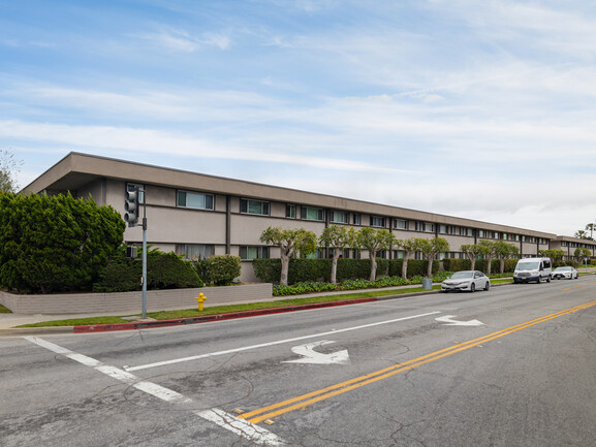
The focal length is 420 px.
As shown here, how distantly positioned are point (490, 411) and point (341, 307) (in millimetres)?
13560

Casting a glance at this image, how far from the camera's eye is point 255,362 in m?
8.34

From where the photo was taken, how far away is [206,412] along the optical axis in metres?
5.57

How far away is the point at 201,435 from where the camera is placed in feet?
15.9

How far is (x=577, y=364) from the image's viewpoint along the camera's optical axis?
8.59 meters

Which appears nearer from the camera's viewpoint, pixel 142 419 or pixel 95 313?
pixel 142 419

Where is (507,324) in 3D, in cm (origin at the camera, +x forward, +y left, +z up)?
(1369, -671, -325)

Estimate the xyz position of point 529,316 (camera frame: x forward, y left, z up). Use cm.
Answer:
(1578, -853, -343)

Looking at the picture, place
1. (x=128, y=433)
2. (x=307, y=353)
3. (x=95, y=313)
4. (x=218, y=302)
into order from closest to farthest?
(x=128, y=433) < (x=307, y=353) < (x=95, y=313) < (x=218, y=302)

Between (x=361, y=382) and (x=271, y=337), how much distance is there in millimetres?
4560

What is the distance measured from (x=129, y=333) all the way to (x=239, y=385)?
21.3ft

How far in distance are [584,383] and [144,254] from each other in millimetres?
12710

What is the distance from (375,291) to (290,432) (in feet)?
70.5

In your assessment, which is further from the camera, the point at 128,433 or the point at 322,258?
the point at 322,258

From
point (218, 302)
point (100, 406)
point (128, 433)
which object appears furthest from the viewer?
point (218, 302)

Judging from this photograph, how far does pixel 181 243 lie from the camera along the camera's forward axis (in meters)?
22.5

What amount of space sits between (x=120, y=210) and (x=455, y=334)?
52.4ft

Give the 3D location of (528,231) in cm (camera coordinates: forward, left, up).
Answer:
(7011, -3772, -137)

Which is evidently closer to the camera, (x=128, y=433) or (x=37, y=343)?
(x=128, y=433)

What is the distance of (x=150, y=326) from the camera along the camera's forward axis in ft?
44.0

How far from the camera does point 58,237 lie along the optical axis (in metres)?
15.4

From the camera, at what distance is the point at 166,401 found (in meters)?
6.02

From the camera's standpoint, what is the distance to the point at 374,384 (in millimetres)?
6941
